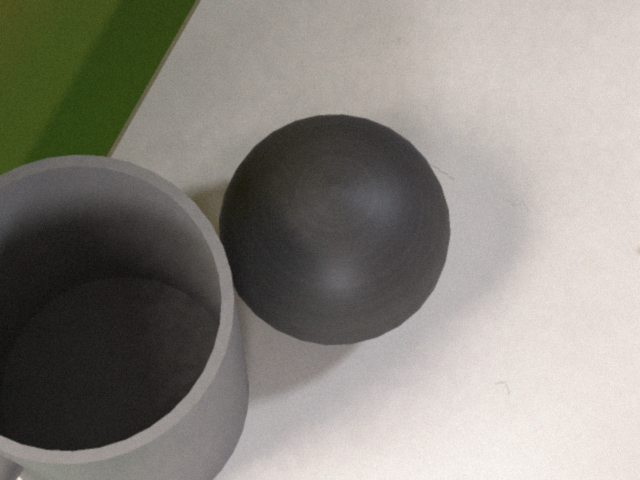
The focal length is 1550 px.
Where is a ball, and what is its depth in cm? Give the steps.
Position in the image: (334, 229)
Endpoints: (302, 119), (369, 339)
Span in the image = √((369 - 302)² + (339 - 119)²) = 230 px
Physical span ≈ 6.5 cm
Depth = focal length · physical span / span in the image = 1550 · 6.5 / 230 = 43.8 cm
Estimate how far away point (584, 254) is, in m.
0.481
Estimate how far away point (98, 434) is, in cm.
45.8
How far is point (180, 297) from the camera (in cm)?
47.2
